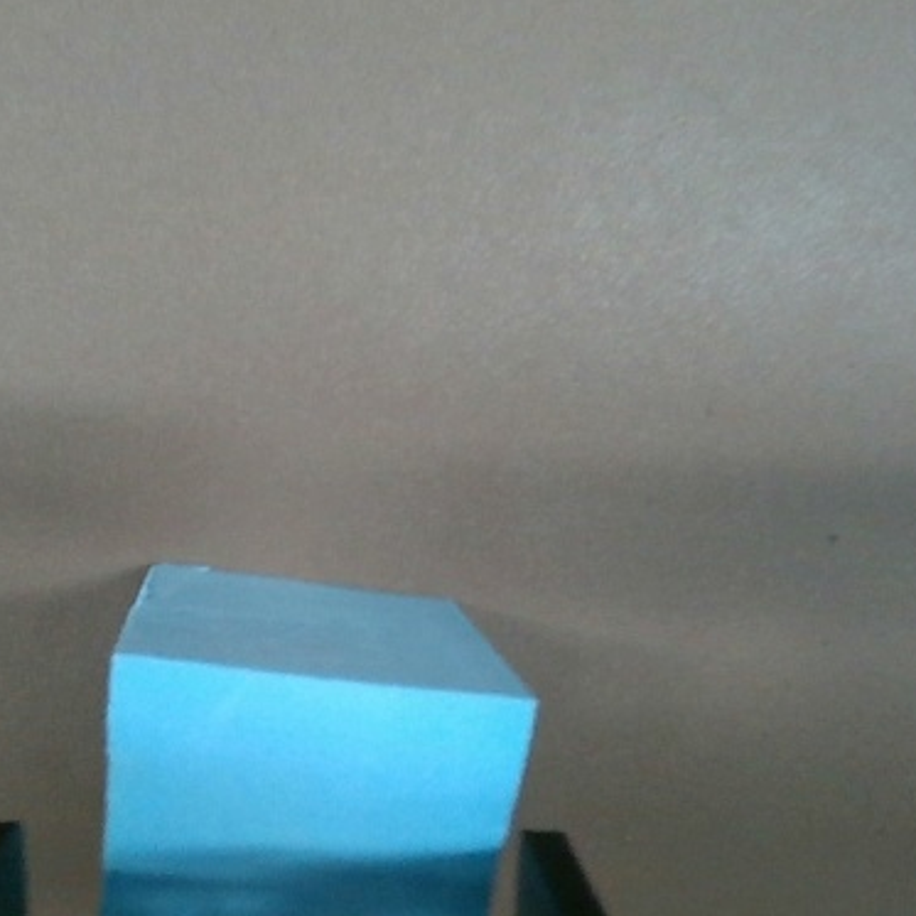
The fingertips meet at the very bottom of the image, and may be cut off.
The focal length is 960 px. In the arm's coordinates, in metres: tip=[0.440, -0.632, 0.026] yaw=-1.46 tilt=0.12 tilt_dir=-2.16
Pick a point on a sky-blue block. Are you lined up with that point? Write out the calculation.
Sky-blue block: at (315, 745)
Going straight down, the gripper lands at: (272, 895)
Offset right in the picture ≈ 0.007 m
Offset up in the picture ≈ 0.036 m
Picture right, in the arm's axes = (cos(yaw), sin(yaw)) = (cos(-1.46), sin(-1.46)) = (0.111, -0.994)
Picture up, in the arm's axes = (-sin(yaw), cos(yaw)) = (0.994, 0.111)
Move = offset right · picture right + offset up · picture up = 0.007 · (0.111, -0.994) + 0.036 · (0.994, 0.111) = (0.037, -0.003) m
Goal = tip + move = (0.440, -0.632) + (0.037, -0.003) = (0.477, -0.635) m
Distance to move = √(0.037² + (-0.003)²) = 0.037 m
Lined up (within 0.02 m)? 0.037 ≥ 0.02, so no
